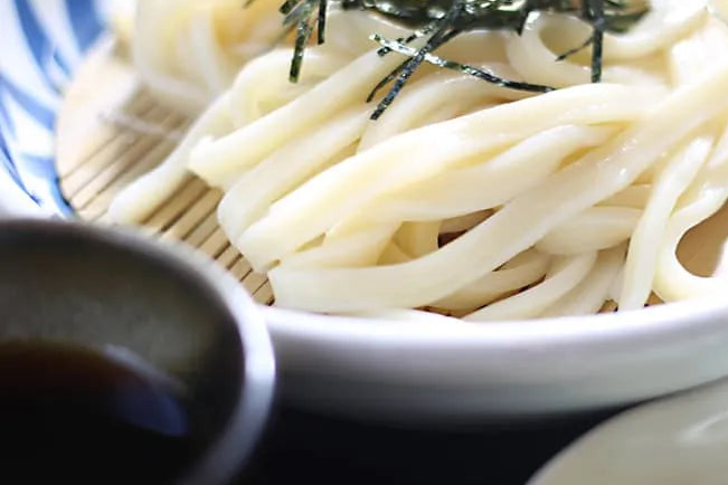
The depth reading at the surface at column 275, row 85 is three hundred seventy-three millimetres.
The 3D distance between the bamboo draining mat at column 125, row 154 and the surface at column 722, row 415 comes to one hundred forty-seven millimetres.
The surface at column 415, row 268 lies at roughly three hundred forty-six millimetres from the camera.
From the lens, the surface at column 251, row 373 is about two hundred ninety-two millimetres away.
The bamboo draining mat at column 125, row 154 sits three hundred ninety-six millimetres from the camera.
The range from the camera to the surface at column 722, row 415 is three hundred thirty-five millimetres.
